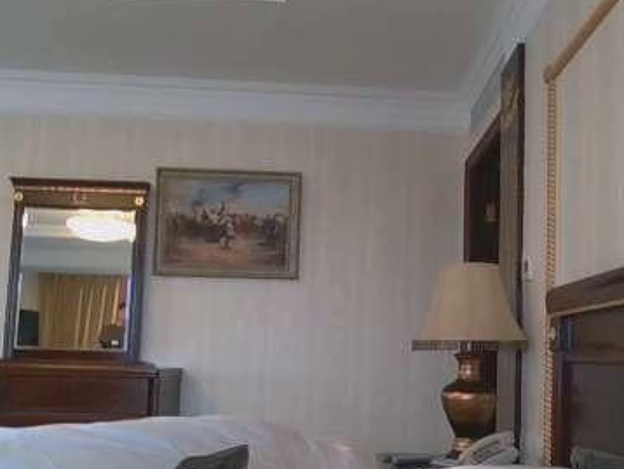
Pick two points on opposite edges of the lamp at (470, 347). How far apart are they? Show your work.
Actual size: about 52.4 cm
Opposite edges: (442, 272), (494, 411)
Apparent size = sqrt((494 - 442)^2 + (411 - 272)^2) = 148 px
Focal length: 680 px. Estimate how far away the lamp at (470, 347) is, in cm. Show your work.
Distance from the camera = focal length * actual size / apparent size = 680 * 52.4 / 148 = 240.8 cm
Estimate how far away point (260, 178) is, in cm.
362.2
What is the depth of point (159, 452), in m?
1.126
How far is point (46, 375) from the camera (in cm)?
307.0
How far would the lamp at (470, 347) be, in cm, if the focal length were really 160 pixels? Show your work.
Distance from the camera = focal length * actual size / apparent size = 160 * 52.4 / 148 = 56.6 cm
